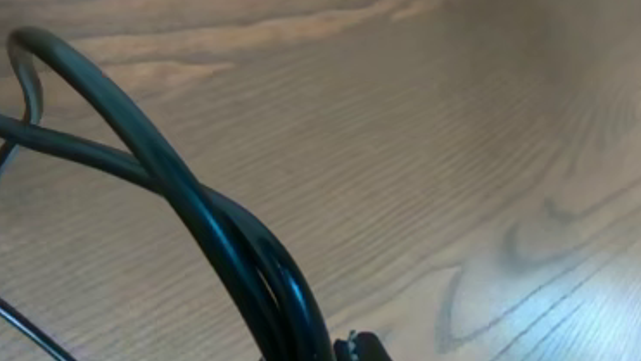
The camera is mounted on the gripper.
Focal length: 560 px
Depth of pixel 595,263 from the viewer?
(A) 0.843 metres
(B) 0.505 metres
(B) 0.505 metres
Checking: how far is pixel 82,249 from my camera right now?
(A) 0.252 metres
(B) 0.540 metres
(A) 0.252 metres
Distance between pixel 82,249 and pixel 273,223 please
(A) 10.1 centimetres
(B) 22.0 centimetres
(A) 10.1 centimetres
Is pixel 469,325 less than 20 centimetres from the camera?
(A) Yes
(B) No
(B) No
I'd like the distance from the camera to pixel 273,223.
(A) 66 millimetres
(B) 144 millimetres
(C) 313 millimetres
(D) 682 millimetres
(C) 313 millimetres
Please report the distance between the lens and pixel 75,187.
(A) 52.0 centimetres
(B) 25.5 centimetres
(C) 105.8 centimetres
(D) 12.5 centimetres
(B) 25.5 centimetres
